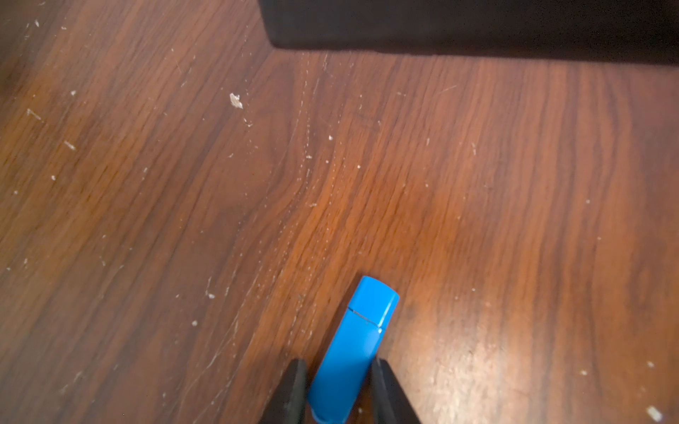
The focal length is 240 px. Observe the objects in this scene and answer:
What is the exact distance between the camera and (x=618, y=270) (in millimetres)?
104

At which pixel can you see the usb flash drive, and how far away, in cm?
(361, 330), 9.1 cm

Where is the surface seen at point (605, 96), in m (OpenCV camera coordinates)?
(0.137, -0.062, 0.122)

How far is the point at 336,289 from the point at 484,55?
14.2 cm

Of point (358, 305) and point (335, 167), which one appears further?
point (335, 167)

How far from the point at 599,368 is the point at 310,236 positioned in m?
0.130

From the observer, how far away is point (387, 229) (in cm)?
11.0

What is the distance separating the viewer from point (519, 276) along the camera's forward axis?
0.104 meters

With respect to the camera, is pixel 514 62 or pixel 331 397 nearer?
pixel 331 397

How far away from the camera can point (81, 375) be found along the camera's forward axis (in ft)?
0.325

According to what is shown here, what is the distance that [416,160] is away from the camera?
0.118 metres

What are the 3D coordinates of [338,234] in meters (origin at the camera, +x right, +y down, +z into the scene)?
(0.000, 0.004, 0.110)

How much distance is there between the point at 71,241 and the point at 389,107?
0.546 feet

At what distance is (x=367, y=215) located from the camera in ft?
0.366

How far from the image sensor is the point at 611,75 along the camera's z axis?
0.125 metres

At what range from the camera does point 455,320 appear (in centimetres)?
10.1

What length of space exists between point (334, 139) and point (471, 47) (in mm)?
92
